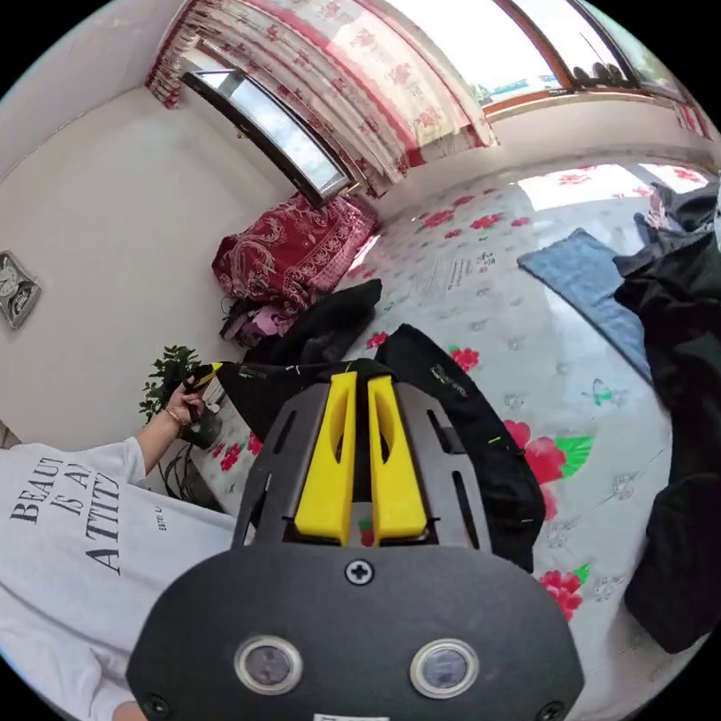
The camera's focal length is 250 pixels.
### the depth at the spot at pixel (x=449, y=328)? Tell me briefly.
The camera is separated from the spot at pixel (x=449, y=328) by 0.72 m.

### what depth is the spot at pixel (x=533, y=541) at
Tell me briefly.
The spot at pixel (x=533, y=541) lies at roughly 0.26 m from the camera.

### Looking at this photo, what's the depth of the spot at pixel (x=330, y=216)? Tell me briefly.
The estimated depth of the spot at pixel (x=330, y=216) from the camera is 1.75 m.

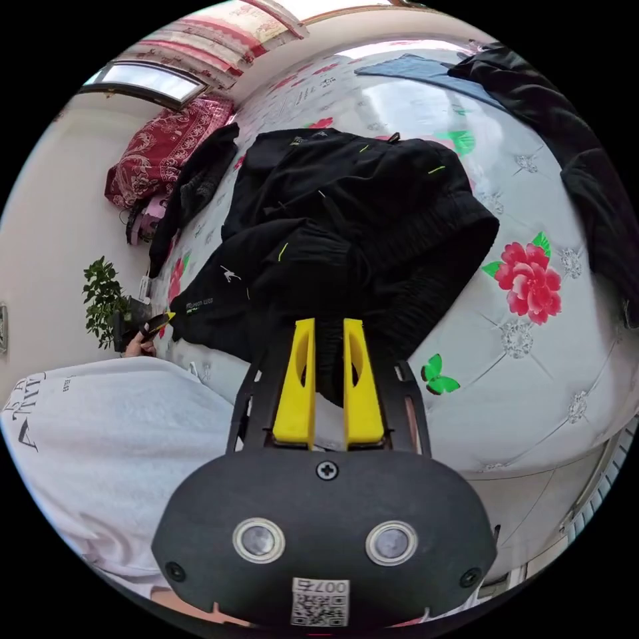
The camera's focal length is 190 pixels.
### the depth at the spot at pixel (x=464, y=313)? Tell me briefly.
The camera is separated from the spot at pixel (x=464, y=313) by 0.16 m.

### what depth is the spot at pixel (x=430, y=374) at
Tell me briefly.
The spot at pixel (x=430, y=374) lies at roughly 0.17 m from the camera.

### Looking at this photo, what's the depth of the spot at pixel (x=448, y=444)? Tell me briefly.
The estimated depth of the spot at pixel (x=448, y=444) from the camera is 0.15 m.

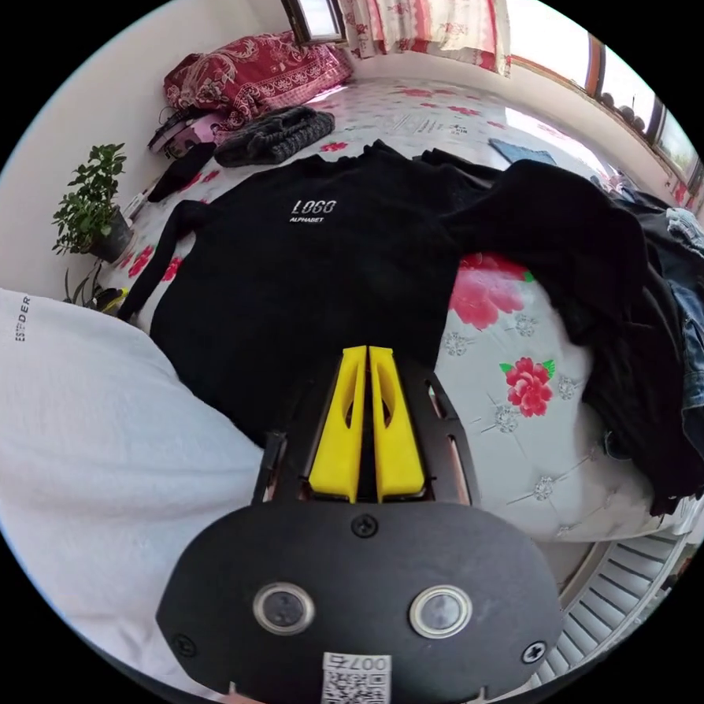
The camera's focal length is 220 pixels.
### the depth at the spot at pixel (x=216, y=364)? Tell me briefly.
The camera is separated from the spot at pixel (x=216, y=364) by 0.36 m.

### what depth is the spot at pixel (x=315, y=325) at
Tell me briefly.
The spot at pixel (x=315, y=325) lies at roughly 0.35 m from the camera.

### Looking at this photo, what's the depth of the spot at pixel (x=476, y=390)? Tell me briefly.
The estimated depth of the spot at pixel (x=476, y=390) from the camera is 0.29 m.

